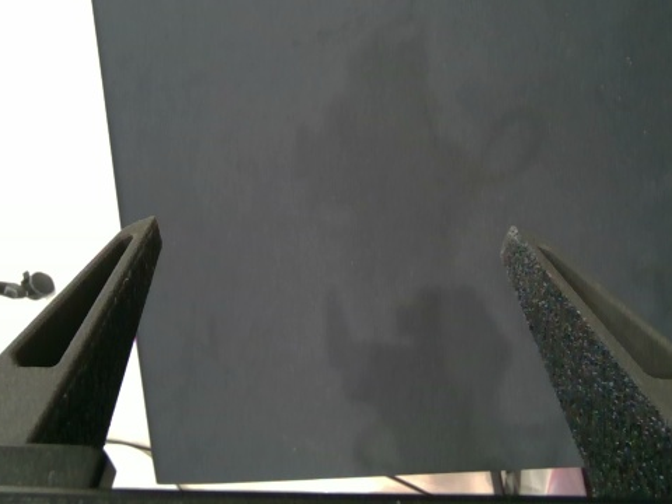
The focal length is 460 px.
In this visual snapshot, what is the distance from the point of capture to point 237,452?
0.37 metres

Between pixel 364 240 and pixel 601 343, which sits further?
pixel 364 240

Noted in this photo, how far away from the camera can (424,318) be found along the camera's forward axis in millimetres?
343

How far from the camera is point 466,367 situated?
33.6 cm

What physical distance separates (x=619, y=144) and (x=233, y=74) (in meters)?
0.29

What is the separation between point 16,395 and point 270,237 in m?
0.30

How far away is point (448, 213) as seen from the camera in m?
0.34

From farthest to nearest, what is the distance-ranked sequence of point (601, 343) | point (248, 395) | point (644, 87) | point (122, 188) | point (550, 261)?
1. point (122, 188)
2. point (248, 395)
3. point (644, 87)
4. point (550, 261)
5. point (601, 343)

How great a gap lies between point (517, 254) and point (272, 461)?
0.31m

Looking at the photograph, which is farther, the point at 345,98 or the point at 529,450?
the point at 345,98

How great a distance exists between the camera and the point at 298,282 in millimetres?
363

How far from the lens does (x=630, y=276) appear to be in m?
0.32

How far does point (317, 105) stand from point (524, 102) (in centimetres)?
15.1

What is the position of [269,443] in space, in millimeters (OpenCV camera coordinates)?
(-54, 154, 362)

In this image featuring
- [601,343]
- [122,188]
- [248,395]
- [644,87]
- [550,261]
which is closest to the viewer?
[601,343]

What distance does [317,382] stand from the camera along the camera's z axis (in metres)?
0.36

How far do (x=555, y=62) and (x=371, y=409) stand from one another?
11.05 inches

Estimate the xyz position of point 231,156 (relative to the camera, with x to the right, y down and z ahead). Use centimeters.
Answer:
(-8.8, -8.1, 37.6)

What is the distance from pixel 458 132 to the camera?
1.116 ft

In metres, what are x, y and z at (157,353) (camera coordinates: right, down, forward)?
(-0.157, 0.090, 0.387)

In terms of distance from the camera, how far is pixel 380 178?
35.2 cm

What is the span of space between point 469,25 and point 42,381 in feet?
1.18
